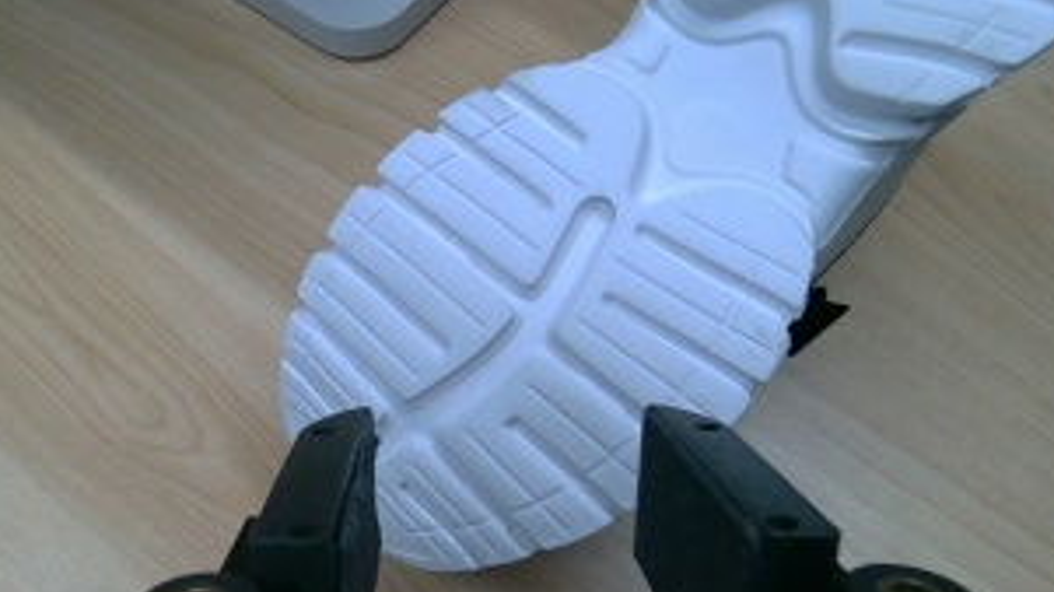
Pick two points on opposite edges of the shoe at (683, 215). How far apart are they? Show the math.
Actual size ≈ 7.6 cm
Endpoints: (558, 69), (786, 335)
Apparent size = √((786 - 558)² + (335 - 69)²) = 350 px
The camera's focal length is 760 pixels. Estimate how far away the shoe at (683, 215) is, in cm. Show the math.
Depth = focal length · actual size / apparent size = 760 · 7.6 / 350 = 16.5 cm
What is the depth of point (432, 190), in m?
0.172
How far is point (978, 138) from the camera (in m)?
0.268
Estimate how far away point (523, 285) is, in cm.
16.6
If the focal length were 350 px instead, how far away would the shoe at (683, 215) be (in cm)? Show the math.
Depth = focal length · actual size / apparent size = 350 · 7.6 / 350 = 7.6 cm
